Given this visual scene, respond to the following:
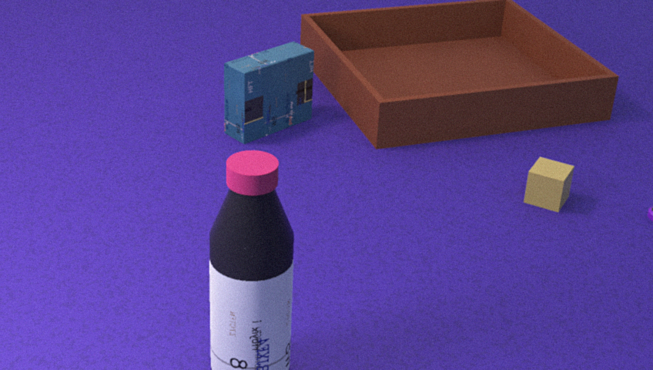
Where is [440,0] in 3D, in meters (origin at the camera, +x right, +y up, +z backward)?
(0.146, 0.238, -1.327)

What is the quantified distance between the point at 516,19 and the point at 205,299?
0.59m

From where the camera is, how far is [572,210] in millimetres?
882

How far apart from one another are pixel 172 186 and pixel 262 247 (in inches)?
12.12

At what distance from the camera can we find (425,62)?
113.9cm

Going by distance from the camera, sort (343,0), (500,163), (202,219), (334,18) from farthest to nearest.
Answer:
1. (343,0)
2. (334,18)
3. (500,163)
4. (202,219)

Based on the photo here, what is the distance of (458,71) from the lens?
1.12 m

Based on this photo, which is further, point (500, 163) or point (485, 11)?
point (485, 11)

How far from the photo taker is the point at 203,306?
74.1 cm

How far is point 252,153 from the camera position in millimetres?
603

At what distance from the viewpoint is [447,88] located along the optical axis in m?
1.08

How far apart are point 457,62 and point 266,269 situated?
599mm

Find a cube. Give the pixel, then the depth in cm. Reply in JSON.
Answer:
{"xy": [548, 184], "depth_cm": 87.0}

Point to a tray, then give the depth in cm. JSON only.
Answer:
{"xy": [451, 64], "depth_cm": 113.9}

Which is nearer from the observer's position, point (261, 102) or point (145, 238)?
point (145, 238)

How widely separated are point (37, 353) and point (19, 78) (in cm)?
45.4

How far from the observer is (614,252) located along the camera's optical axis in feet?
2.71

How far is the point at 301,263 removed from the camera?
0.79 m

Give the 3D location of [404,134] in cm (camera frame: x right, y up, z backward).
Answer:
(7.3, 4.7, -96.5)
